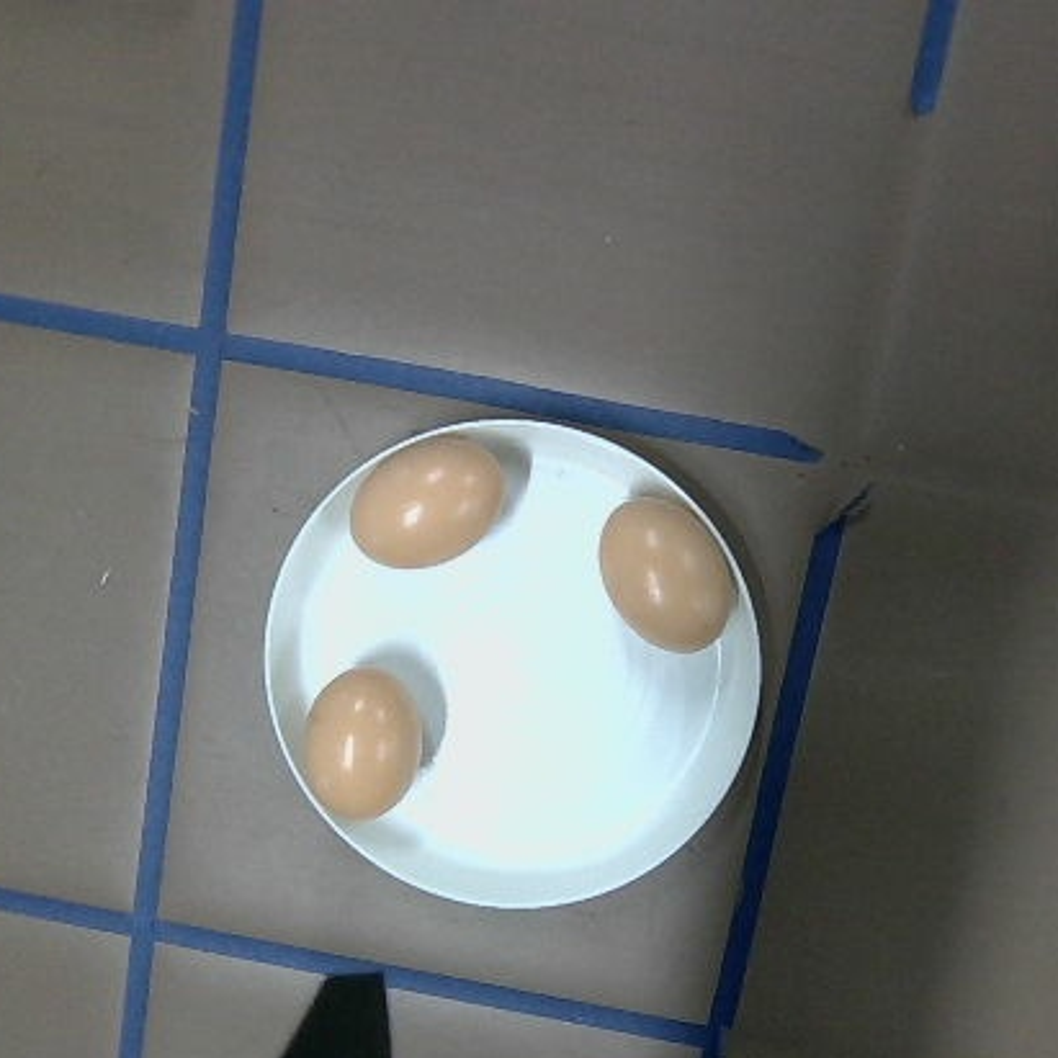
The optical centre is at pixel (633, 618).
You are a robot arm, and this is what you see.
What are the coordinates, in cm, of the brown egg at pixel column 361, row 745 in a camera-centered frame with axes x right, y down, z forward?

[-9.9, 4.6, 43.2]

